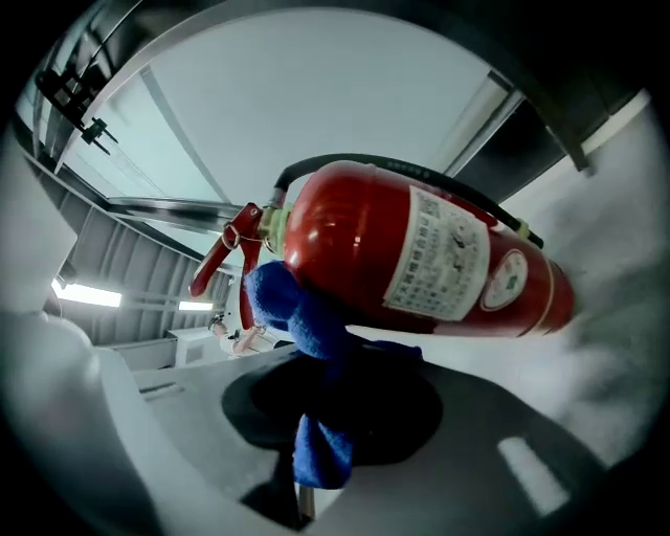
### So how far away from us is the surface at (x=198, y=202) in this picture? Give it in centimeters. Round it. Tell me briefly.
59 cm, roughly.

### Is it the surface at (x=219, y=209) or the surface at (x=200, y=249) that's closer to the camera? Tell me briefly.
The surface at (x=219, y=209) is the nearer one.

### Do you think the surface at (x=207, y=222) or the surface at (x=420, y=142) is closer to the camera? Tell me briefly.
The nearer one is the surface at (x=420, y=142).

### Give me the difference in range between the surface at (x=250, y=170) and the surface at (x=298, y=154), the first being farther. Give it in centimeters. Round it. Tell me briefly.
7 cm behind.

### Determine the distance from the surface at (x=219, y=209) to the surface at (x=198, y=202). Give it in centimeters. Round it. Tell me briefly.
13 cm

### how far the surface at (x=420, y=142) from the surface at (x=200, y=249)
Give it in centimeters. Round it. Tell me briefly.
Approximately 291 cm.

